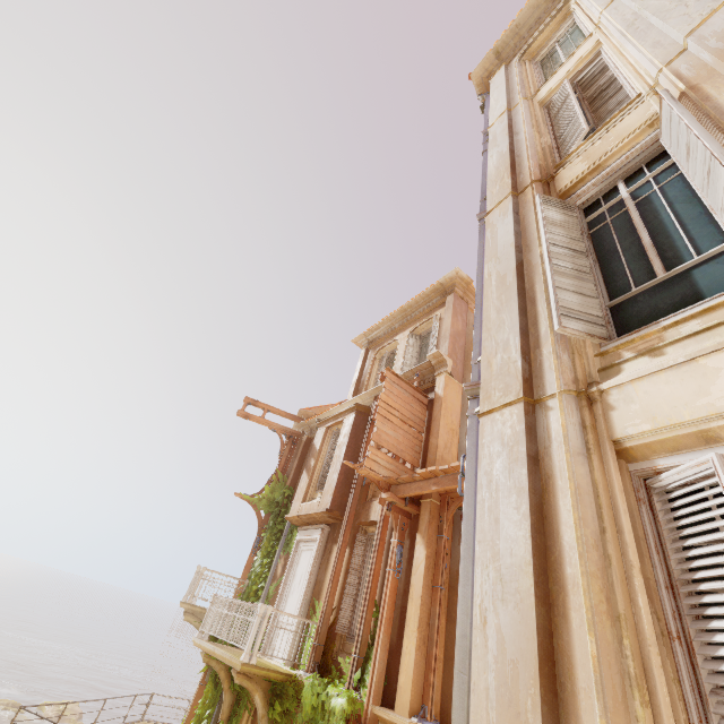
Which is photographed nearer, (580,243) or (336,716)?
(580,243)

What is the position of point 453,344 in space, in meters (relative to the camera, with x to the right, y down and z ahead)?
(2.99, -0.58, 11.90)

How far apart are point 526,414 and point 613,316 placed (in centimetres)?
145

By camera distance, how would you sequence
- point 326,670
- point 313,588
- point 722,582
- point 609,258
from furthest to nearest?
point 313,588 → point 326,670 → point 609,258 → point 722,582

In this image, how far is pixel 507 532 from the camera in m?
2.69

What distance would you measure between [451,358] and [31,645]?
108 m

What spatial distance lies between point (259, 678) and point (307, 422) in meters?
9.43

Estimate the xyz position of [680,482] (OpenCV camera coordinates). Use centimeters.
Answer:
(199, 75, 227)

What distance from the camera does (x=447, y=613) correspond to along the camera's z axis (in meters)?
7.86

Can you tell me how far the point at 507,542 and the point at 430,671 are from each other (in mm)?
6021

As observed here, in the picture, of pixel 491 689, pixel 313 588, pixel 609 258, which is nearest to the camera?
pixel 491 689

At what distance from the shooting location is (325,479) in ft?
42.6

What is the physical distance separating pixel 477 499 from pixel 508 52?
12.8 m

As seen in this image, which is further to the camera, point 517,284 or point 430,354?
point 430,354

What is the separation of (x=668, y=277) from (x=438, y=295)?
36.1 feet

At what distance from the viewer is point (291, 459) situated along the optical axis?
16.4 metres

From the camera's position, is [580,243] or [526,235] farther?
[526,235]

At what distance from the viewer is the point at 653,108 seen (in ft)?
13.9

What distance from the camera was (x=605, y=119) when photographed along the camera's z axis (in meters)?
5.30

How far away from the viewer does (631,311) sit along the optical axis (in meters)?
3.42

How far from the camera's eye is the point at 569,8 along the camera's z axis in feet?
28.9

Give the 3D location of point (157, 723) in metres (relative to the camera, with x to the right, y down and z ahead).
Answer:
(-9.67, 17.11, 17.14)

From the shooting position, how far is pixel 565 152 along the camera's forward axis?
5727 mm
